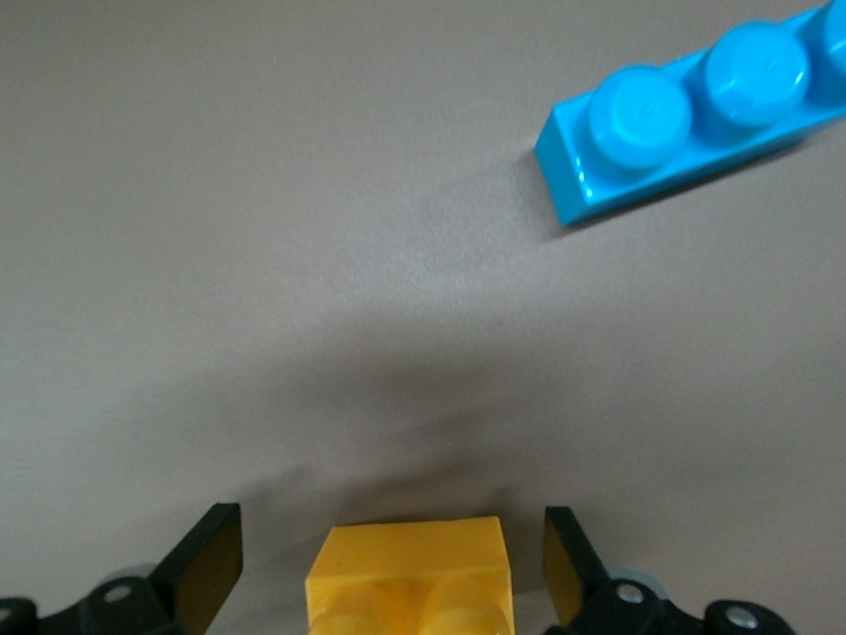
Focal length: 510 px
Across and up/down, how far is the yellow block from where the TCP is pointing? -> 0.1 inches to the right; 0.6 inches down
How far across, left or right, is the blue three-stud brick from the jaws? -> 2.7 inches to the right
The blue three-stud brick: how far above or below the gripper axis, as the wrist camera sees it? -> 4.5 inches up
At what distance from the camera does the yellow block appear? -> 6.1 inches
